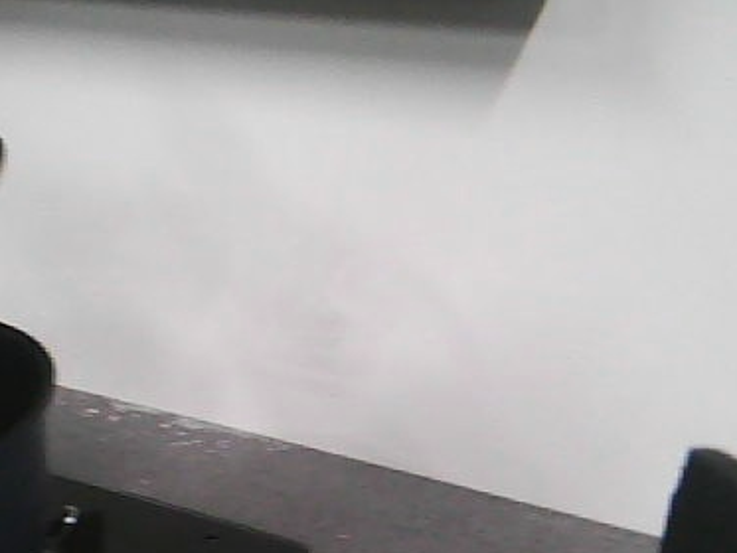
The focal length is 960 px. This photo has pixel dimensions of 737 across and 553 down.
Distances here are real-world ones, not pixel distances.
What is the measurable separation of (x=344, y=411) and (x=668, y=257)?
0.730ft

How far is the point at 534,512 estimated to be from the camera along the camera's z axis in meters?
0.580

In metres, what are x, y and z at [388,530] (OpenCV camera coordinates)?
(0.011, 0.145, 0.557)

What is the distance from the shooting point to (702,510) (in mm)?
109

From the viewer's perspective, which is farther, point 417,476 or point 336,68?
point 417,476

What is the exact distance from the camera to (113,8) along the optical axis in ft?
1.875

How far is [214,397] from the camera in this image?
0.649 meters

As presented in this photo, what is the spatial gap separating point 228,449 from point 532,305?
0.731ft

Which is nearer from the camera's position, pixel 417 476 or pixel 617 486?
pixel 617 486

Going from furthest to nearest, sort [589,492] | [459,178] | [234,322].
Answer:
[234,322]
[589,492]
[459,178]

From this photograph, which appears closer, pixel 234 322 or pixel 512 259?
pixel 512 259

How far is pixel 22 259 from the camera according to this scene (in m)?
0.663

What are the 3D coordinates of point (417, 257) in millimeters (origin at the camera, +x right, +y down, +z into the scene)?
(28, -11, 557)

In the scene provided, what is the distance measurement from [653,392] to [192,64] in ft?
1.053

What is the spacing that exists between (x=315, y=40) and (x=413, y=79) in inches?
2.40

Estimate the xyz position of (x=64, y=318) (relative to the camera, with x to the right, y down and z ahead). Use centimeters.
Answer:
(-21.3, 3.0, 67.0)

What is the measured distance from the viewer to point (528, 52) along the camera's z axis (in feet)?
1.623

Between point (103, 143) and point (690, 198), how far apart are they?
35.0 cm

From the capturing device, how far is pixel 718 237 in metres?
0.494

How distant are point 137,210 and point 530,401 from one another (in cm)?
27.2

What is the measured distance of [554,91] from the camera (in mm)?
497

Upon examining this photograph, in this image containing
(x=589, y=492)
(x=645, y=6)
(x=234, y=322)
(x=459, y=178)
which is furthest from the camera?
(x=234, y=322)

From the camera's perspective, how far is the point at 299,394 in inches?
24.49
